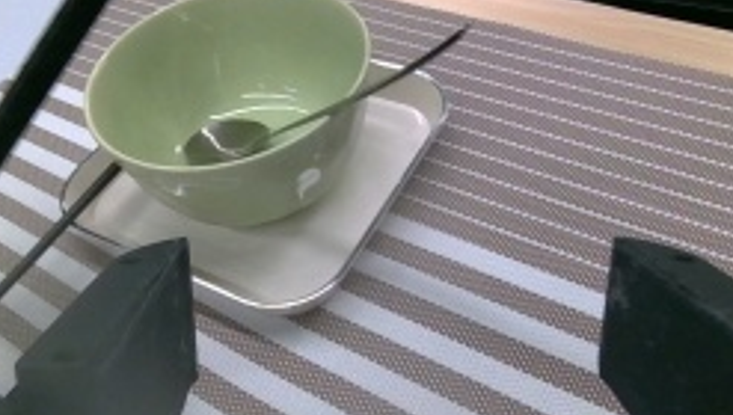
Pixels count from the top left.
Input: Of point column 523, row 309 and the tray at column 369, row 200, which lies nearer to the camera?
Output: point column 523, row 309
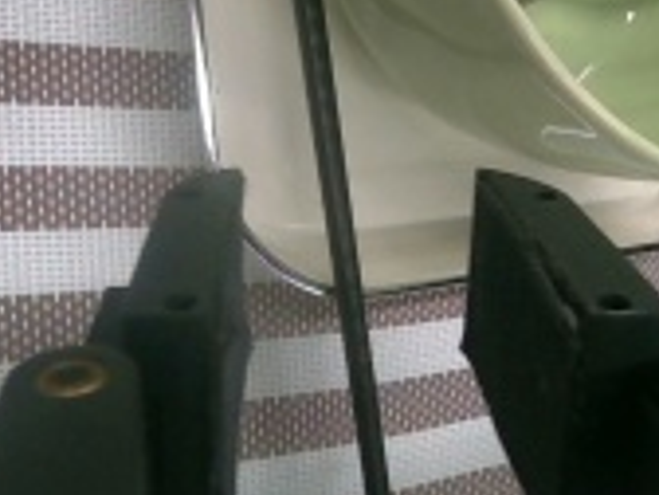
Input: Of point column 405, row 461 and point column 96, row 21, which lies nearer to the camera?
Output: point column 96, row 21
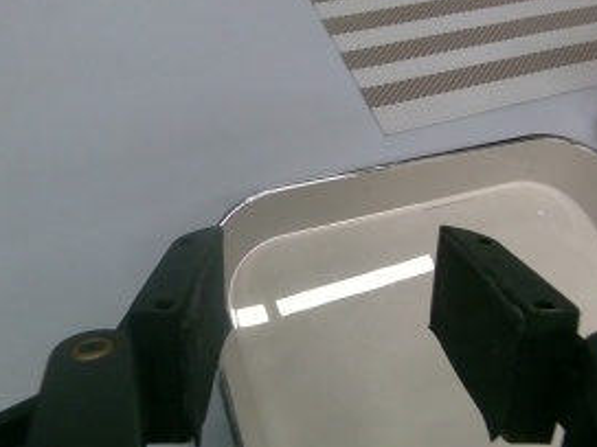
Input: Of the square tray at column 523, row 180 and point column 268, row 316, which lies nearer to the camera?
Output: point column 268, row 316
